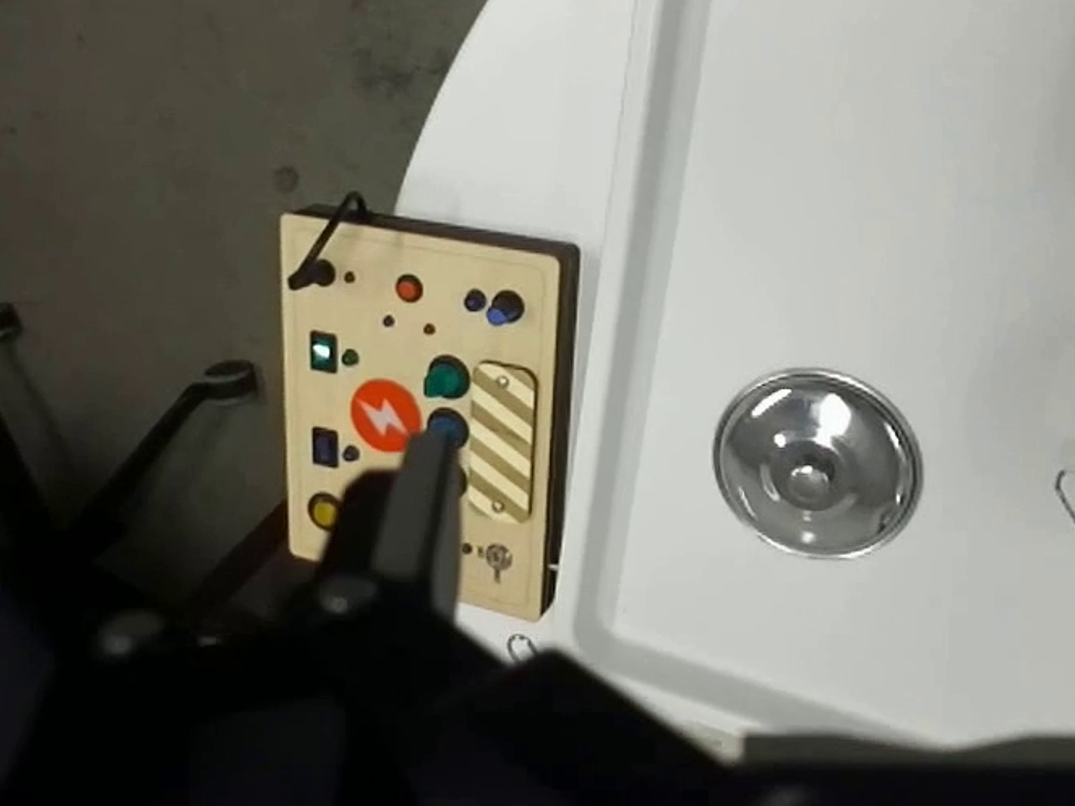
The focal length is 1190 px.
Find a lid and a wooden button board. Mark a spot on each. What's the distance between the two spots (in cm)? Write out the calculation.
Lid: at (816, 454), depth ≈ 55.2 cm
Wooden button board: at (427, 325), depth ≈ 58.7 cm
Gap across the image ≈ 19.4 cm
Depth gap = 58.7 - 55.2 = 3.5 cm
Total distance = √(gap across the image² + depth gap²) = √(19.4² + 3.5²) = 19.7 cm
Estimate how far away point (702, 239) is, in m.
0.543
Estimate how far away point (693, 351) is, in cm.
56.3
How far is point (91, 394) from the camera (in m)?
1.772
